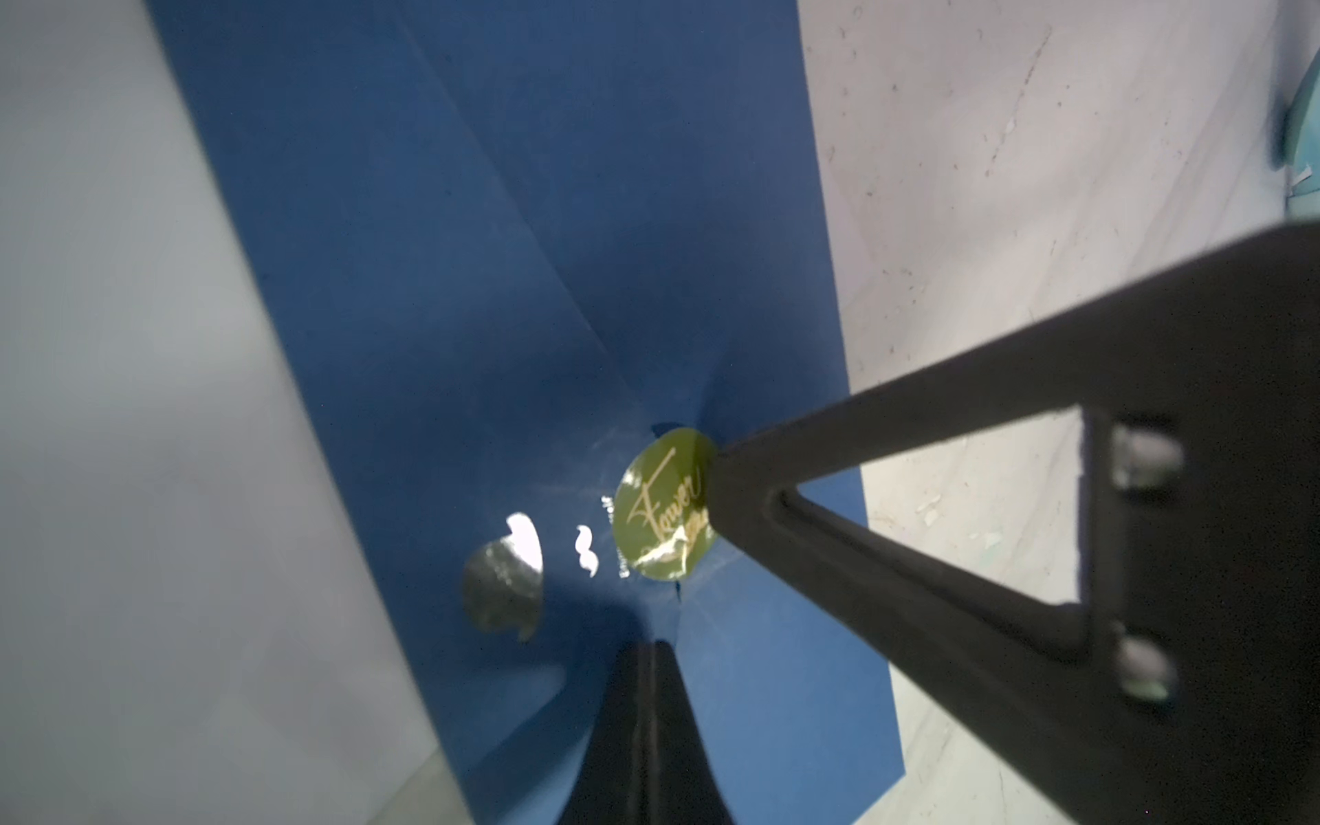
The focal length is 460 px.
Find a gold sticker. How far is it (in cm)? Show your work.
Location: (665, 506)
Opposite edges: (659, 437), (663, 581)
Apparent span = √((663 − 659)² + (581 − 437)²) = 144 px
Actual span ≈ 2.9 cm
Depth = focal length × actual span / apparent span = 460 × 2.9 / 144 = 9.3 cm
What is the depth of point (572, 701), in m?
0.09
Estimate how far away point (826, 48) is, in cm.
10.7
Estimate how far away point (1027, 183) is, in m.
0.15
